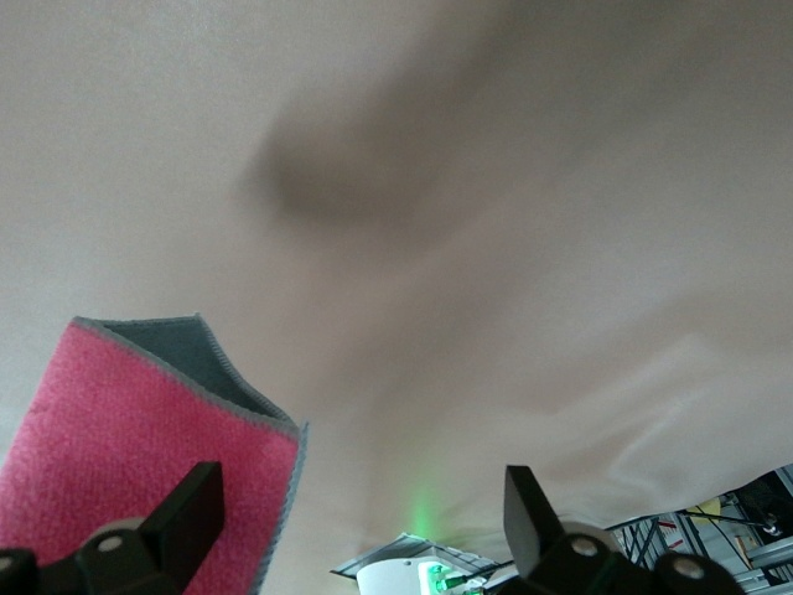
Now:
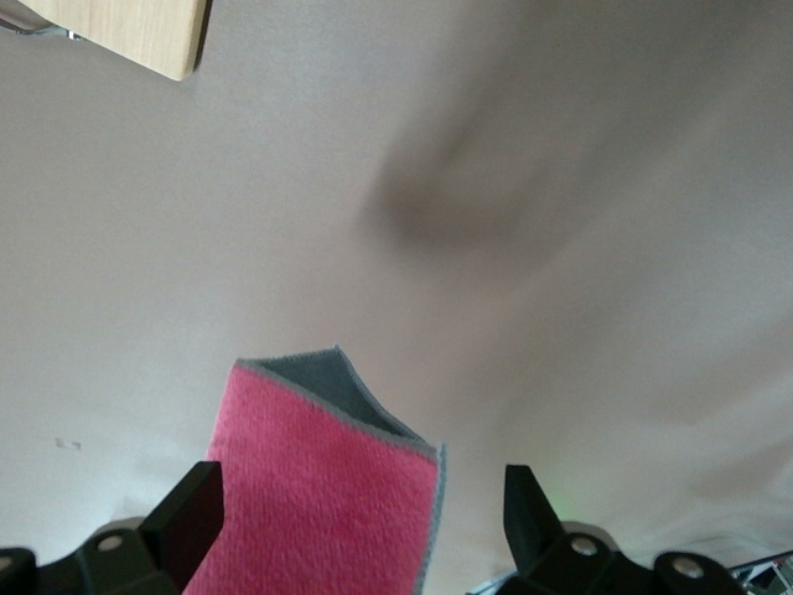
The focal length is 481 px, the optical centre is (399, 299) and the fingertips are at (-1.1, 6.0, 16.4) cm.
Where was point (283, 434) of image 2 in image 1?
[125, 404]
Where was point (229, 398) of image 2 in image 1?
[61, 360]
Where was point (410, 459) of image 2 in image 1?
[269, 436]
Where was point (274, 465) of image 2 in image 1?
[110, 437]
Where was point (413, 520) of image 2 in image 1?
[265, 498]
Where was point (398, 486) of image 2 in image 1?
[253, 464]
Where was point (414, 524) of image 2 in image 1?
[266, 503]
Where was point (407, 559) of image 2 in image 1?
[254, 539]
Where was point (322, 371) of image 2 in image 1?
[179, 339]
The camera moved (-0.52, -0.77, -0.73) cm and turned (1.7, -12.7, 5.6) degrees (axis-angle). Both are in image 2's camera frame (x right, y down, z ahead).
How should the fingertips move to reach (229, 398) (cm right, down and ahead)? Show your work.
Same point in image 1: (61, 360)
Lens distortion: small, but there's too little parallax to triangulate reliably
Estimated depth ≈ 19.7 cm
Right of the camera = (x - centre x) × depth / focal length = (229 - 399) × 19.7 / 481 = -7.0 cm
Down from the camera = (y - centre y) × depth / focal length = (398 - 299) × 19.7 / 481 = 4.1 cm
From the fingertips = (right, down, depth) - fingertips = (-7.0, 4.1, 19.7) - (-1.1, 6.0, 16.4) = (-5.9, -1.9, 3.3) cm
Would the fingertips close on that exact spot? no
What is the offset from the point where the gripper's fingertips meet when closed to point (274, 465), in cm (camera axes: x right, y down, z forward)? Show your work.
Same point in image 1: (110, 437)
Lens distortion: small, but there's too little parallax to triangulate reliably
Estimated depth ≈ 17.8 cm
Right of the camera = (x - centre x) × depth / focal length = (274 - 399) × 17.8 / 481 = -4.6 cm
Down from the camera = (y - centre y) × depth / focal length = (465 - 299) × 17.8 / 481 = 6.1 cm
From the fingertips = (right, down, depth) - fingertips = (-4.6, 6.1, 17.8) - (-1.1, 6.0, 16.4) = (-3.5, 0.1, 1.4) cm
Would the fingertips close on that exact spot? maybe
